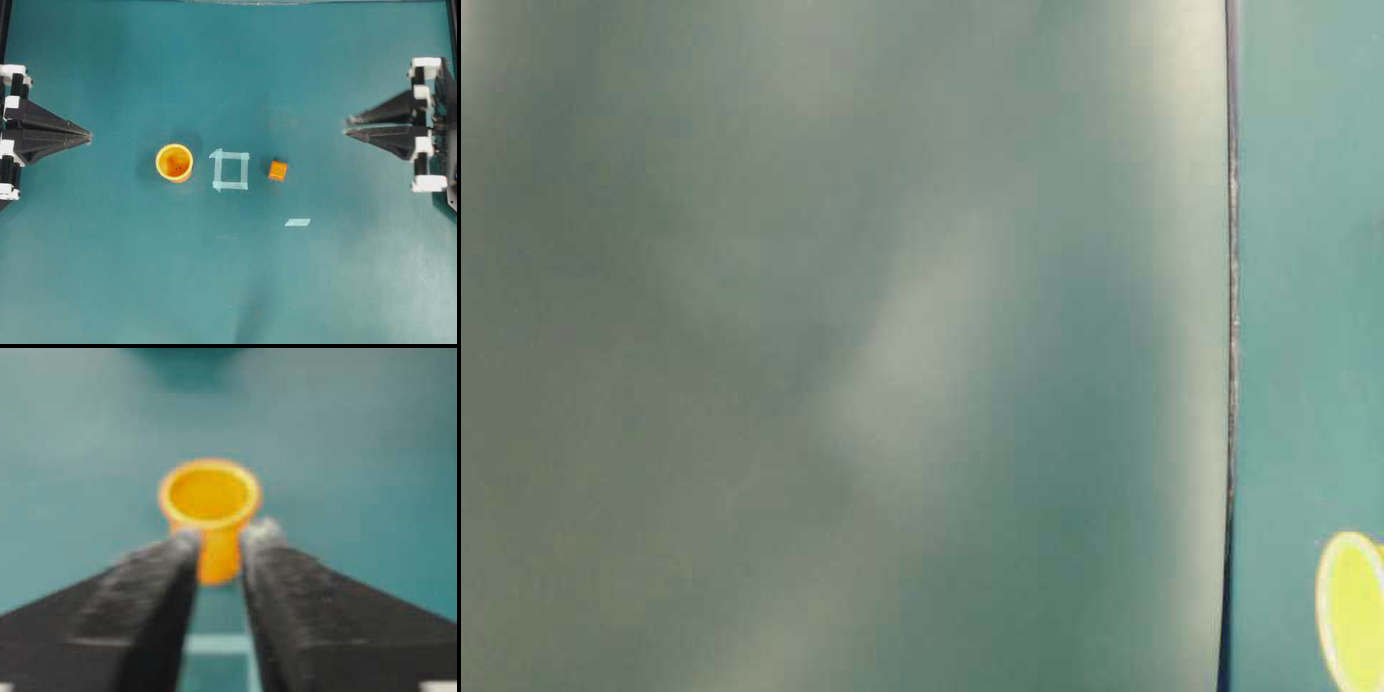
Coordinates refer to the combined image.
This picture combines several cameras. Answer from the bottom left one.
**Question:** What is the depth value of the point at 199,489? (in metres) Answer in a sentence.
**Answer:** The distance between the lens and the point at 199,489 is 0.483 metres.

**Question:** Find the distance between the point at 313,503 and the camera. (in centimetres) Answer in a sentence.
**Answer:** The point at 313,503 has a depth from the camera of 53.9 centimetres.

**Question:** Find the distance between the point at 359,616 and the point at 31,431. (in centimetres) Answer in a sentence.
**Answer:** The distance of the point at 359,616 from the point at 31,431 is about 52.7 centimetres.

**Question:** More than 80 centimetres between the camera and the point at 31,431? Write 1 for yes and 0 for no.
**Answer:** 0

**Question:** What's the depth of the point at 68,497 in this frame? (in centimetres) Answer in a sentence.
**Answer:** The depth of the point at 68,497 is 54.0 centimetres.

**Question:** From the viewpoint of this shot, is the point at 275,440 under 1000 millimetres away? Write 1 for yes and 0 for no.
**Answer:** 1

